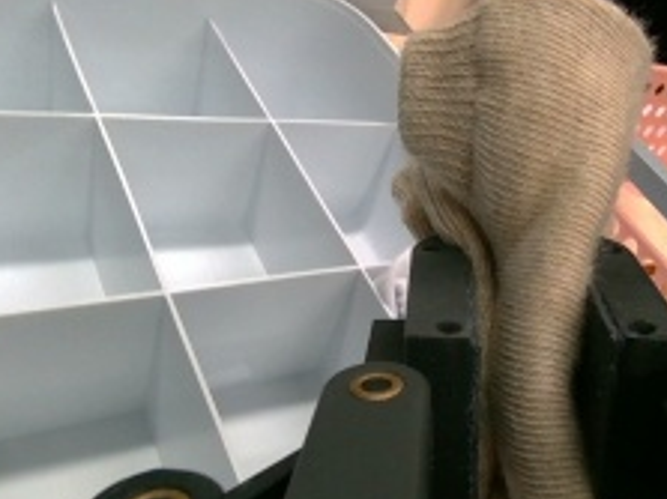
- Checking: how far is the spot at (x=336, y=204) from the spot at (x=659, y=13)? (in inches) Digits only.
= 49.0
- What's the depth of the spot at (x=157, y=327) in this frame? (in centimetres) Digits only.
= 19.1
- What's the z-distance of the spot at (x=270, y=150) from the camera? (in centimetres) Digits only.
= 26.3
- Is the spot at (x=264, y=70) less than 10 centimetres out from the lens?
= No
